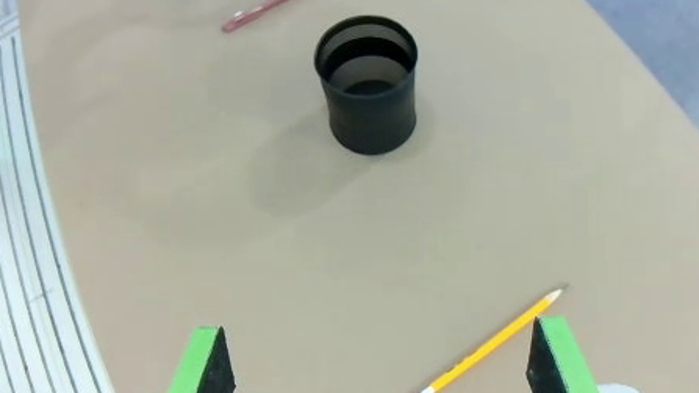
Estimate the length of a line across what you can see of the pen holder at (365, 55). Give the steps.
Actual size: about 12.3 cm
Opposite edges: (365, 16), (365, 154)
Apparent size = 154 - 16 = 138 px
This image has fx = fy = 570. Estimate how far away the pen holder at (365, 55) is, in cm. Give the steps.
Distance from the camera = focal length * actual size / apparent size = 570 * 12.3 / 138 = 50.8 cm
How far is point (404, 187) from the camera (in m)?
0.503
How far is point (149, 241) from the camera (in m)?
0.495
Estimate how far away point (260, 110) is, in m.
0.547
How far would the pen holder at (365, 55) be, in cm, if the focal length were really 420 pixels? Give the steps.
Distance from the camera = focal length * actual size / apparent size = 420 * 12.3 / 138 = 37.4 cm
